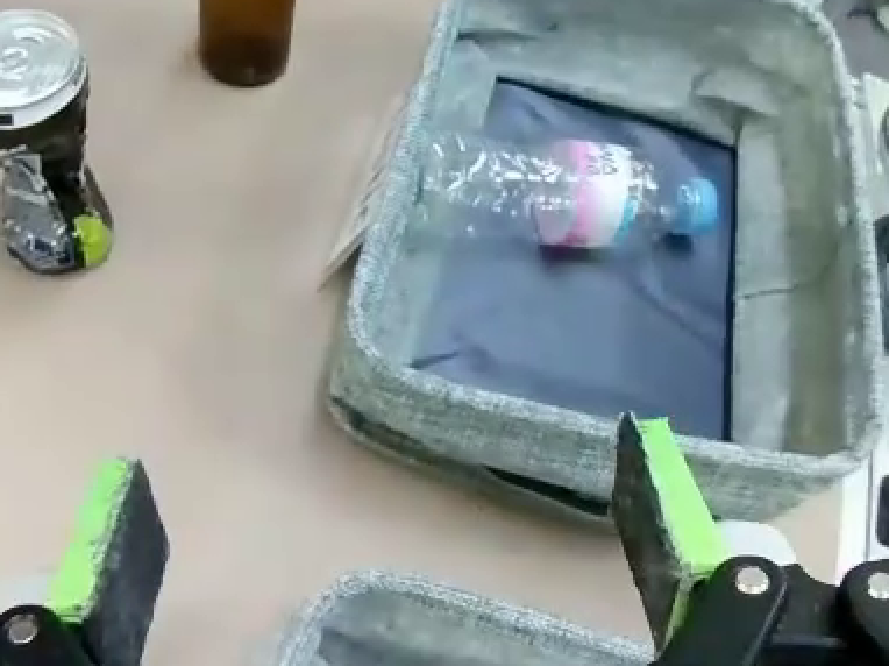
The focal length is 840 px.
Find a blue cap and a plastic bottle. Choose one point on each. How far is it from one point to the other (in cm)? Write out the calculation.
Blue cap: pixel (699, 203), depth ~ 42.6 cm
Plastic bottle: pixel (578, 192), depth ~ 40.2 cm
Offset across the image ~ 7.6 cm
Depth offset = 42.6 - 40.2 = 2.4 cm
Total distance = sqrt(offset across the image**2 + depth offset**2) = sqrt(7.6**2 + 2.4**2) = 8.0 cm
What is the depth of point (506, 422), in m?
0.296
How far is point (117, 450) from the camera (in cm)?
35.3
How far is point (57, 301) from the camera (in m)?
0.389
